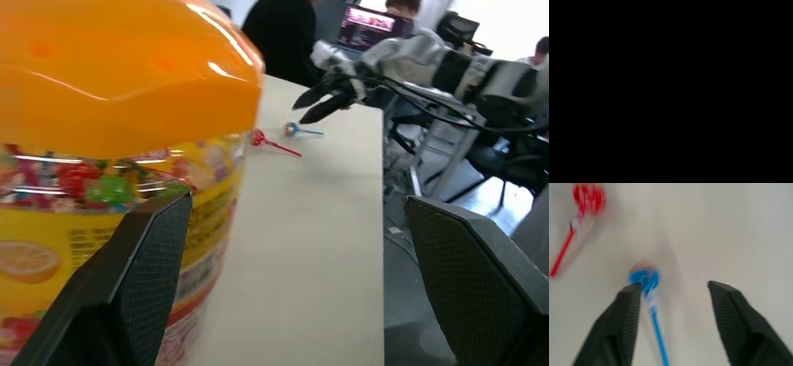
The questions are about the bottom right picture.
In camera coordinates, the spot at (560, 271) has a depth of 146mm.
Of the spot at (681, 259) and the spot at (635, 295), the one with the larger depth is the spot at (681, 259).
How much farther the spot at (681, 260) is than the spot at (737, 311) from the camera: 101mm.
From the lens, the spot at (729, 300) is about 71mm away.
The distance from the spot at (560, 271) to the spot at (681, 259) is 123mm.
